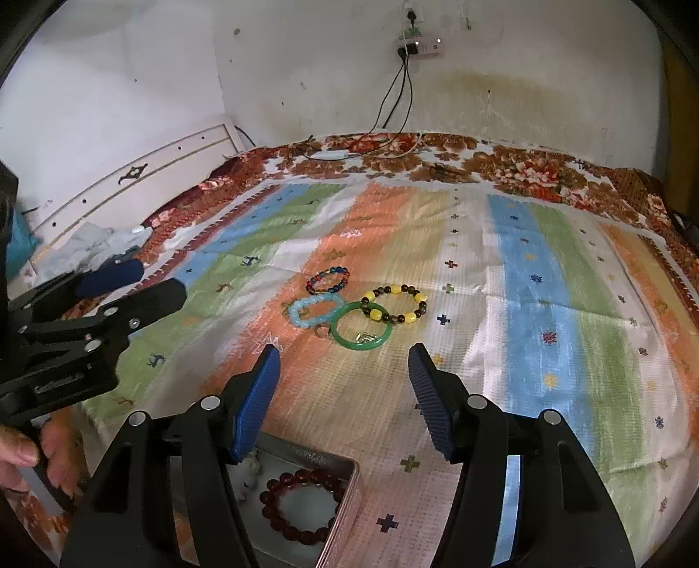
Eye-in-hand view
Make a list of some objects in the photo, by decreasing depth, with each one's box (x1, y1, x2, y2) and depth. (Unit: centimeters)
multicolored bead bracelet: [305, 267, 350, 295], 40.7 cm
light blue bead bracelet: [289, 292, 346, 329], 35.4 cm
multicolored bead bracelet: [361, 284, 427, 324], 30.6 cm
green jade bangle: [329, 301, 393, 351], 29.1 cm
dark red bead bracelet: [259, 469, 345, 546], 17.6 cm

